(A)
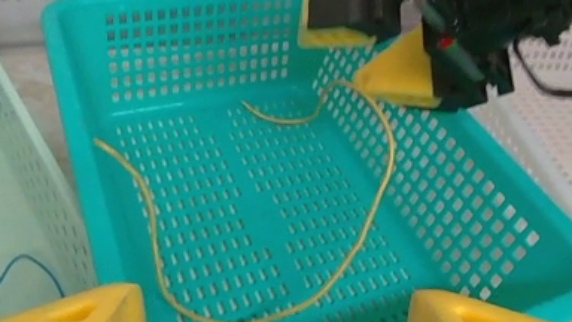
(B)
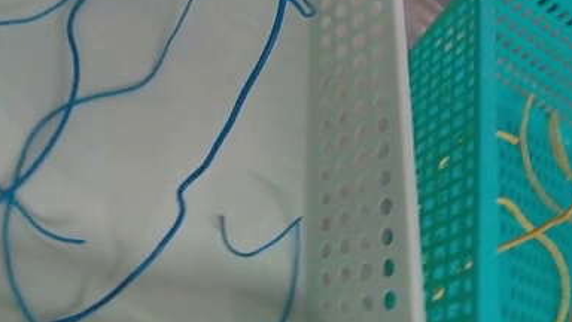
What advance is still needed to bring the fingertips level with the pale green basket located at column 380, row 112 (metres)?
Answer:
Estimated 0.207 metres.
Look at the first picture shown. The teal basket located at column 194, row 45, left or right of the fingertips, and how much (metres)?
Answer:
Roughly 0.072 metres left.
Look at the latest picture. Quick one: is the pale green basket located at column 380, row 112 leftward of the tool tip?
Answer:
No
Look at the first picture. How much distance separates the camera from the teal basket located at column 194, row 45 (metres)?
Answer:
Around 0.509 metres.
